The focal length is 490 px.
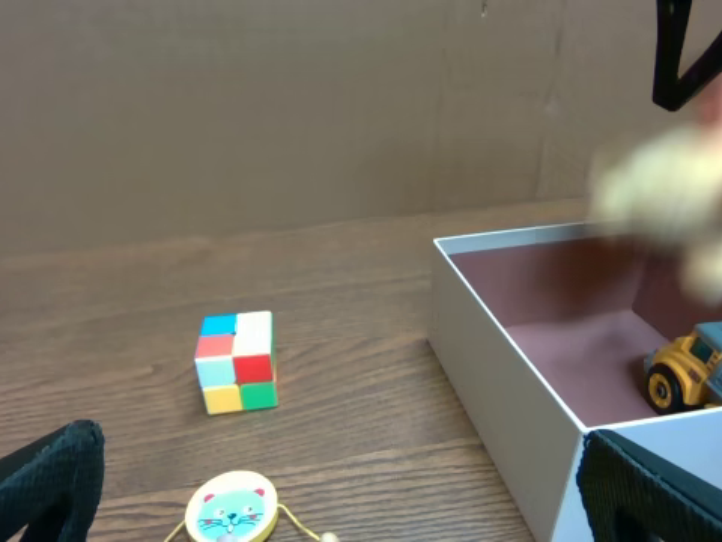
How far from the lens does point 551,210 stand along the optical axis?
2.118 feet

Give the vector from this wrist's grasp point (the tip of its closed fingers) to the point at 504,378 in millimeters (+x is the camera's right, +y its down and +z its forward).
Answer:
(82, 24, 171)

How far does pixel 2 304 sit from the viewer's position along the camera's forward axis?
1.527ft

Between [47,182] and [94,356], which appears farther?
[47,182]

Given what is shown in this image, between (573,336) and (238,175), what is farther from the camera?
(238,175)

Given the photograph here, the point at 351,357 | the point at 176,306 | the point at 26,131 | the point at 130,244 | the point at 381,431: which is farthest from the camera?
the point at 130,244

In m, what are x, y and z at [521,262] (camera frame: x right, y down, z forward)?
(0.126, -0.006, 0.390)

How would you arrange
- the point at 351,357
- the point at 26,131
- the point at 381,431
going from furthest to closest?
the point at 26,131 > the point at 351,357 > the point at 381,431

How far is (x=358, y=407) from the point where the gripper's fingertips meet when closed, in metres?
0.255

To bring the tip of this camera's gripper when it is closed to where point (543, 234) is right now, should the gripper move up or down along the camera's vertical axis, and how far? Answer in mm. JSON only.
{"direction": "up", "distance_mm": 62}

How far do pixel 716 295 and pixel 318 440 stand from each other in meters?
0.296

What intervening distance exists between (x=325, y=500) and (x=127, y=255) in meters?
0.403

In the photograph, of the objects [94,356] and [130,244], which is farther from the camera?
[130,244]

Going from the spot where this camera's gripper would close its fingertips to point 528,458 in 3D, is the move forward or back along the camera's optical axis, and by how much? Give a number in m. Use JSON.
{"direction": "forward", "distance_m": 0.155}

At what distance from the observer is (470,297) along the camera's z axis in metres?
0.306

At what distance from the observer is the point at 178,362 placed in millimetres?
386

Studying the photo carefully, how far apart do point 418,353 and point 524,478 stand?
0.481ft

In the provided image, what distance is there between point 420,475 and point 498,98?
18.24 inches

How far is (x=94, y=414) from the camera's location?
337 mm

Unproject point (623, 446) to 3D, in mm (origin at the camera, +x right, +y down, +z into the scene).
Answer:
(45, 30, 84)

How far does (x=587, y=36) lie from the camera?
57.9 cm

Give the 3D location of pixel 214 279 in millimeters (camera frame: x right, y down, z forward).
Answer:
(-152, 9, 502)

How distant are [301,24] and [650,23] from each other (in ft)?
1.363

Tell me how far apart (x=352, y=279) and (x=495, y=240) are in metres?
0.168

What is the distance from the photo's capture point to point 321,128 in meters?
0.564

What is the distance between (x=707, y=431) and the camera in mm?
216

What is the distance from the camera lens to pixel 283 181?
0.584 metres
